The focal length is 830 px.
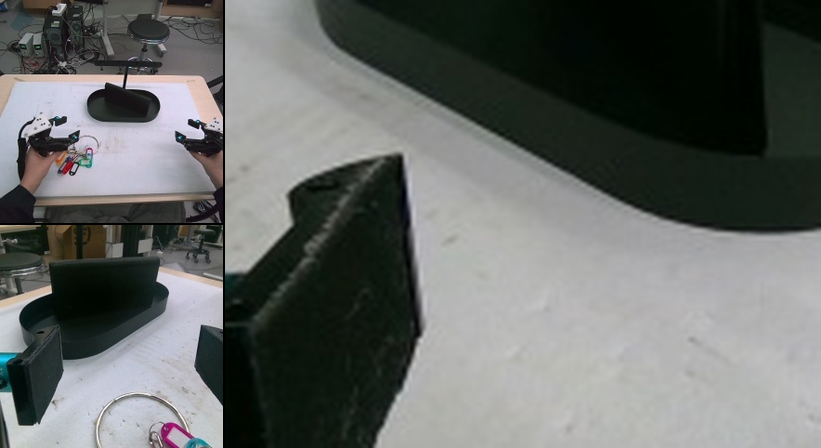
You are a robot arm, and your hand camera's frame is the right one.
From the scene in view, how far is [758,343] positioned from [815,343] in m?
0.016

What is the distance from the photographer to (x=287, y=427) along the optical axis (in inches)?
3.09

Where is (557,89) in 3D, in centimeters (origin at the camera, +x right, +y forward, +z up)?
(1.5, 32.6, 5.2)

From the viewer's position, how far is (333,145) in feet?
1.009

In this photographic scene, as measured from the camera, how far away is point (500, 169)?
11.38 inches

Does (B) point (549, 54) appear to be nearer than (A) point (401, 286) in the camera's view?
No

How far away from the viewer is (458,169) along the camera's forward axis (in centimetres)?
29.1

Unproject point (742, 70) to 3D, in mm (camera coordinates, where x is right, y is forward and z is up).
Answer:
(68, 247, 47)

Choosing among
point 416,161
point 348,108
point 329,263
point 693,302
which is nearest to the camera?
point 329,263

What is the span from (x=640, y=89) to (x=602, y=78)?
1.8 centimetres

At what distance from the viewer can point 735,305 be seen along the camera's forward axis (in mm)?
230

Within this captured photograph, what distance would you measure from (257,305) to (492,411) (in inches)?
5.56

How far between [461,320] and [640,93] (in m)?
0.128

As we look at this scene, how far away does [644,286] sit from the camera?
24.0 centimetres

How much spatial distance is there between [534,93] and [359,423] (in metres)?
0.192

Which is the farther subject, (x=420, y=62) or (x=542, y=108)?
(x=420, y=62)

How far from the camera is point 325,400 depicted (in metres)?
0.085

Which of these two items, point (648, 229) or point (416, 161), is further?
point (416, 161)

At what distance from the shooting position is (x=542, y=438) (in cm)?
20.4

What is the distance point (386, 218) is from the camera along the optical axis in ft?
0.330

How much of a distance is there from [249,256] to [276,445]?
198mm

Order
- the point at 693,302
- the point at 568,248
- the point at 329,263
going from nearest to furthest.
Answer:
the point at 329,263 → the point at 693,302 → the point at 568,248

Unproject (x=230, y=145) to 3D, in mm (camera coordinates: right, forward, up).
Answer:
(-103, 313, 28)
